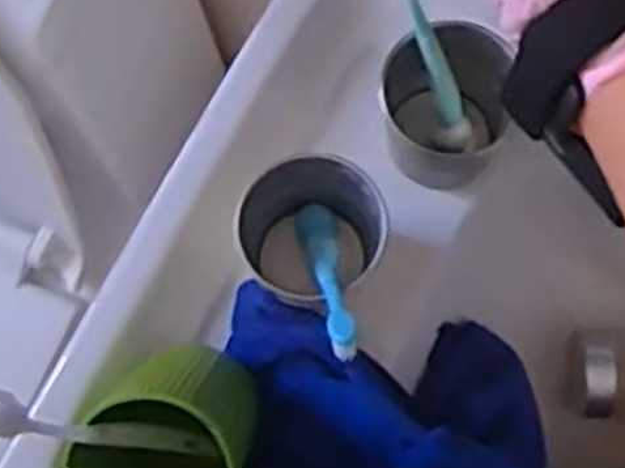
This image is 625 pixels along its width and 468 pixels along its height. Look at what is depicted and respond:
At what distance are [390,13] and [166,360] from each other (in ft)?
0.790

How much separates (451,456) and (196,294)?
168 millimetres

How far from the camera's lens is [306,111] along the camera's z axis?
2.013 feet

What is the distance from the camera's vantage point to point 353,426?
1.811 ft

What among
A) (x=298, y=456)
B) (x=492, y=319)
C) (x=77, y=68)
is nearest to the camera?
(x=298, y=456)

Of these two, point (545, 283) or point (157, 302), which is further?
point (545, 283)

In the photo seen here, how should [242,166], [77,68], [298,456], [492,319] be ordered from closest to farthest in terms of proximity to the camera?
[298,456], [242,166], [492,319], [77,68]

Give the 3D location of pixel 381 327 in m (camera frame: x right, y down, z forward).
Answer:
(0.040, 0.054, 0.607)

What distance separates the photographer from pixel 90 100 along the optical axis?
2.610 feet

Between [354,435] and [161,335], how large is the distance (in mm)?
123

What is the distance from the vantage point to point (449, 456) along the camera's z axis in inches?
21.89

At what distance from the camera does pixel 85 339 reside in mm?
581

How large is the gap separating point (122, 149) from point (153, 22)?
109 millimetres

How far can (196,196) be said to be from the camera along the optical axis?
593 millimetres

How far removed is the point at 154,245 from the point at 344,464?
0.520 feet

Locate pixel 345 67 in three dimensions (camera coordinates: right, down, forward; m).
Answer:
(0.020, -0.099, 0.618)

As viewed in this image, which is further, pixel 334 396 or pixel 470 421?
pixel 470 421

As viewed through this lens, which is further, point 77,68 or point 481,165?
point 77,68

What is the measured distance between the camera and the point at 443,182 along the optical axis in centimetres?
61.6

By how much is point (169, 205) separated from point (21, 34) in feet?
0.618

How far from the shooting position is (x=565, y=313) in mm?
690

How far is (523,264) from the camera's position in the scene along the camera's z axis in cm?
66.0

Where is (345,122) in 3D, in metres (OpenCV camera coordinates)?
(0.020, -0.067, 0.619)
